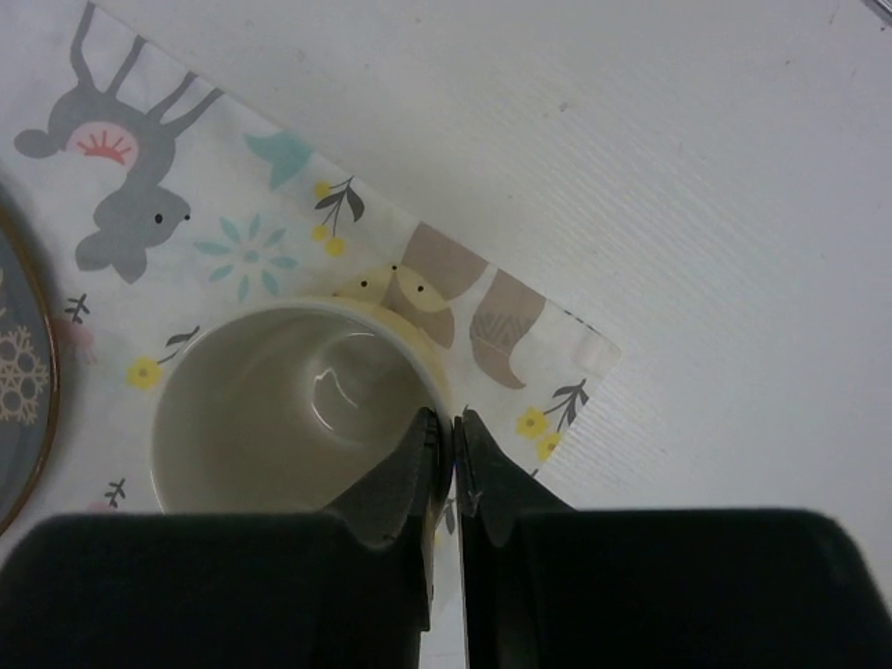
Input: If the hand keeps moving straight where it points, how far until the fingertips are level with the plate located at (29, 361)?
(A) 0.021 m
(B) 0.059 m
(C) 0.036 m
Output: (B)
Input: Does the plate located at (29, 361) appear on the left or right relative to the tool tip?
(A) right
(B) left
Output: (B)
